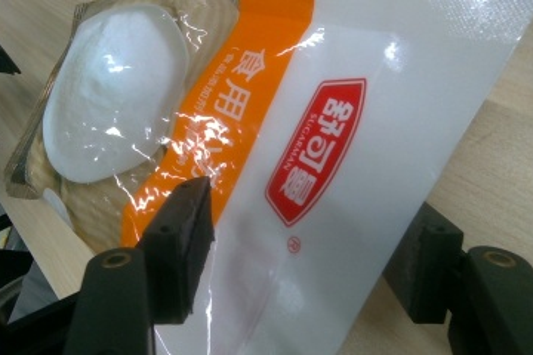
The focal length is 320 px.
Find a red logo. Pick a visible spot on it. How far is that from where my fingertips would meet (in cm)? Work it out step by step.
Where the fingertips would meet: at (284, 196), depth ≈ 11.2 cm
Red logo: at (317, 150), depth ≈ 10.0 cm
Ahead = object depth - fingertip depth = 10.0 - 11.2 = -1.2 cm
Right of the fingertips ≈ 1.0 cm
Down from the fingertips ≈ -1.5 cm
Distance = √(ahead² + right² + down²) = √((-1.2)² + 1.0² + (-1.5)²) = 2.2 cm
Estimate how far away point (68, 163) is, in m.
0.148
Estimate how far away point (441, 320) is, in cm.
7.3
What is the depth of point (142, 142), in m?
0.138
